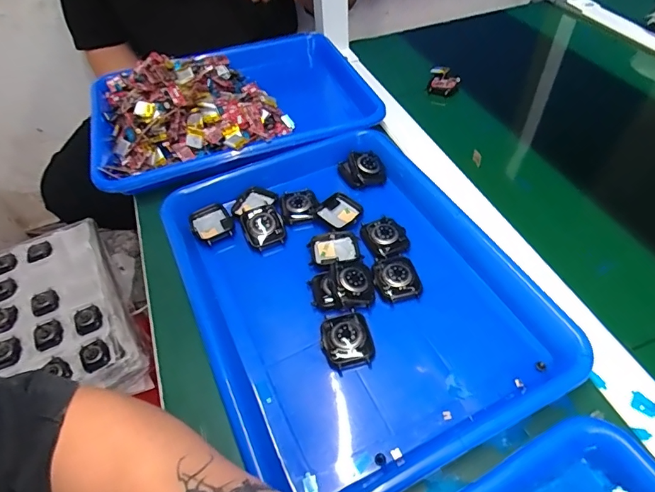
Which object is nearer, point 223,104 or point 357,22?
point 223,104

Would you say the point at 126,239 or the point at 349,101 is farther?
the point at 126,239

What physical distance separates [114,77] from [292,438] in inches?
20.32

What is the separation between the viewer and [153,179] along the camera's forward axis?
18.03 inches

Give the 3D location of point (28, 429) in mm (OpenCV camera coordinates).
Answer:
(-178, 110, 264)

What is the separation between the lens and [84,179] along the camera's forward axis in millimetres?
904

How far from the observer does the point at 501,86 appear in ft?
2.860

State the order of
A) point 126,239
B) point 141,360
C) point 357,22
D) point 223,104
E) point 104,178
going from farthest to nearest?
1. point 126,239
2. point 357,22
3. point 141,360
4. point 223,104
5. point 104,178

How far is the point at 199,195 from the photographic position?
17.61 inches

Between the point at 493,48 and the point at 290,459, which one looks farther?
the point at 493,48

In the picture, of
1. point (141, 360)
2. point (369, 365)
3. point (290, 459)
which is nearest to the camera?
point (290, 459)

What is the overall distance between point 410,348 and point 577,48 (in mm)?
723

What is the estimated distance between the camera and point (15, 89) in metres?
1.085

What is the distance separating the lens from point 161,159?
1.625 ft

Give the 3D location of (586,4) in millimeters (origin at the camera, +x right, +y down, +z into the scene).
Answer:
(422, -392, 709)

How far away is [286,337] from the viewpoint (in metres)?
0.354

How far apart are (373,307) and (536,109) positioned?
732 millimetres

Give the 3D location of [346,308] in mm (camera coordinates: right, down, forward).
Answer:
(16, 52, 358)

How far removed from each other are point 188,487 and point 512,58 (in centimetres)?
88.2

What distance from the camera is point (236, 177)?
458 mm

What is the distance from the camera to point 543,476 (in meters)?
0.264

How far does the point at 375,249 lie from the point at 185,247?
181 millimetres

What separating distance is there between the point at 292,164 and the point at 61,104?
0.896 m
